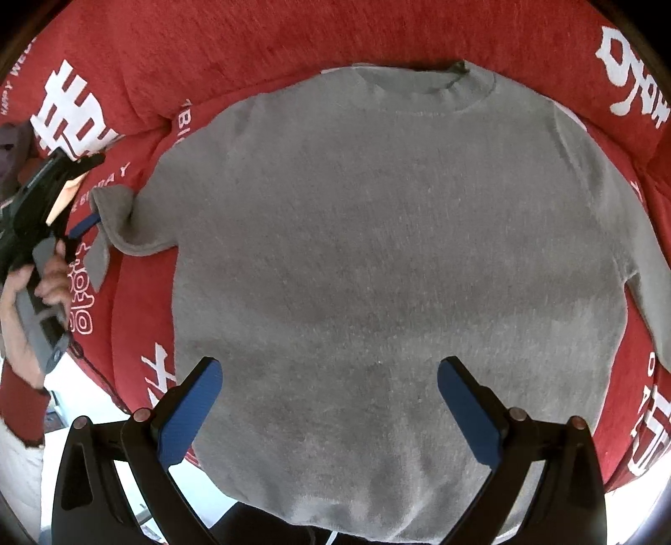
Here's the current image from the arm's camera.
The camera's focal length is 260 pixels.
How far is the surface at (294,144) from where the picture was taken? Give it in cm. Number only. 20.6
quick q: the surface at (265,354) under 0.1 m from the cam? Nope
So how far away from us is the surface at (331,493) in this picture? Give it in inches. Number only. 6.4
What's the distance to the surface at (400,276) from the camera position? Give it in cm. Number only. 17.0
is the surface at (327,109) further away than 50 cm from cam Nope
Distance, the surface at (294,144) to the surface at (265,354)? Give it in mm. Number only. 181
